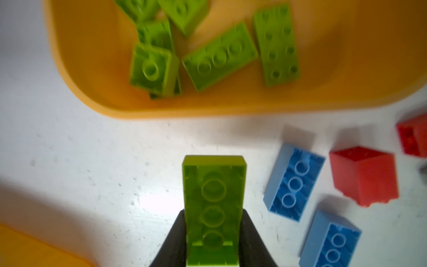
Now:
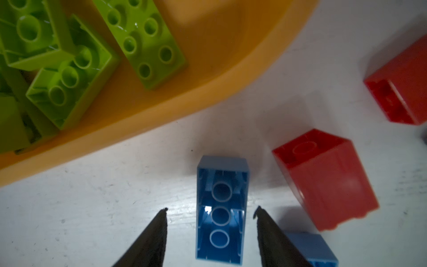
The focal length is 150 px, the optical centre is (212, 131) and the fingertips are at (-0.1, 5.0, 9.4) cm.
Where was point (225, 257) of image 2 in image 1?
[289, 214]
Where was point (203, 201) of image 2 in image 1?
[287, 170]
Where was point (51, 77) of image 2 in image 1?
[201, 53]
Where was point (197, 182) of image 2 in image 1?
[291, 156]
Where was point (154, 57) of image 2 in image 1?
[285, 68]
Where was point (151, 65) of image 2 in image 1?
[281, 73]
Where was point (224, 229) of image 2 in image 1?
[294, 194]
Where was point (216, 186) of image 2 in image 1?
[298, 163]
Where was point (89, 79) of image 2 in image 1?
[232, 65]
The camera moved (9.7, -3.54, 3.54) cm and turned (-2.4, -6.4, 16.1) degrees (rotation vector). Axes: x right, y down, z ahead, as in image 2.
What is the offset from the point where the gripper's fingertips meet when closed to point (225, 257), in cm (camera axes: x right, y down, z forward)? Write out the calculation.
Match in image 1: (289, 214)
Lens distortion: small
Corrected for the turn = (289, 214) rotated by (2.4, 6.4, -16.1) degrees = (330, 184)
Shift in x = 330 − 225 = 105 px
Pixels from centre = 330 − 212 = 118 px
Depth = (focal length × move right − pixels from centre × move ahead) ÷ shift = (150 × 9.7 − 118 × 3.54) ÷ 105 = (1455 − 417.72) ÷ 105 = 1037.28 ÷ 105 = 9.9 cm
Right of the camera ≈ 0.9 cm
Down from the camera ≈ 7.8 cm
From the fingertips = (right, down, depth) − fingertips = (0.9, 7.8, 9.9) − (-0.1, 5.0, 9.4) = (1.0, 2.8, 0.5) cm
Between the fingers? no
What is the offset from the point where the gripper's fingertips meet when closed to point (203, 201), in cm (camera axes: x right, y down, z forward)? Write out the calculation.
Match in image 1: (287, 170)
Lens distortion: small
Corrected for the turn = (287, 170) rotated by (2.4, 6.4, -16.1) degrees = (316, 140)
Shift in x = 316 − 203 = 113 px
Pixels from centre = 316 − 212 = 104 px
Depth = (focal length × move right − pixels from centre × move ahead) ÷ shift = (150 × 9.7 − 104 × 3.54) ÷ 113 = (1455 − 368.16) ÷ 113 = 1086.84 ÷ 113 = 9.6 cm
Right of the camera ≈ -0.6 cm
Down from the camera ≈ 4.2 cm
From the fingertips = (right, down, depth) − fingertips = (-0.6, 4.2, 9.6) − (-0.1, 5.0, 9.4) = (-0.5, -0.8, 0.2) cm
Between the fingers? maybe
